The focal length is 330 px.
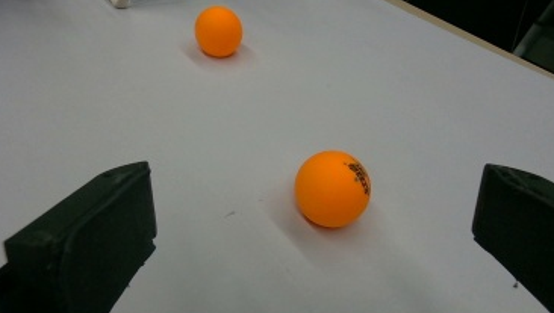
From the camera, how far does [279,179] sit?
7.84 inches

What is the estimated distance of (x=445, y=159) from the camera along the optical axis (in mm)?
234

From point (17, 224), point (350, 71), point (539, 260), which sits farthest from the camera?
point (350, 71)

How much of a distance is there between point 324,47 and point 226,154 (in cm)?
17.9

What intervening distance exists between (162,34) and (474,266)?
29.7 centimetres

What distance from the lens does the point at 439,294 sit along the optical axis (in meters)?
0.16

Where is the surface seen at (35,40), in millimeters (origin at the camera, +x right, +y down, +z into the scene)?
(-190, -92, 261)

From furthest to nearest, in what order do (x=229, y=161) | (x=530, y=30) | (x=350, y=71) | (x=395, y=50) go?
(x=530, y=30), (x=395, y=50), (x=350, y=71), (x=229, y=161)

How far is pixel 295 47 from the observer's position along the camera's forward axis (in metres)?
0.32

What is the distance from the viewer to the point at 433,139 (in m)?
0.25

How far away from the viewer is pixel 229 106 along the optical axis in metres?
0.24

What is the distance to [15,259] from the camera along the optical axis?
0.05 metres

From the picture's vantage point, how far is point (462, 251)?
0.18 m

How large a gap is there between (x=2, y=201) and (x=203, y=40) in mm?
172

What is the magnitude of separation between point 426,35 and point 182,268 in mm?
378

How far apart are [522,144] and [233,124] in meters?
0.23

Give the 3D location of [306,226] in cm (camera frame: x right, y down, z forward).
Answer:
(1.6, 3.8, 18.0)

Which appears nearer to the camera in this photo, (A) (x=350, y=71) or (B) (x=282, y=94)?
(B) (x=282, y=94)

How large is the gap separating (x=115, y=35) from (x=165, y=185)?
0.568 ft

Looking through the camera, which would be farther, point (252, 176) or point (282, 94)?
point (282, 94)

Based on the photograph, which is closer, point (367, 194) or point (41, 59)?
point (367, 194)

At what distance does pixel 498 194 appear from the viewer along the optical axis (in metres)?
0.08

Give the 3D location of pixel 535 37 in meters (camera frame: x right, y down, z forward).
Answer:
(1.059, -0.491, 1.309)
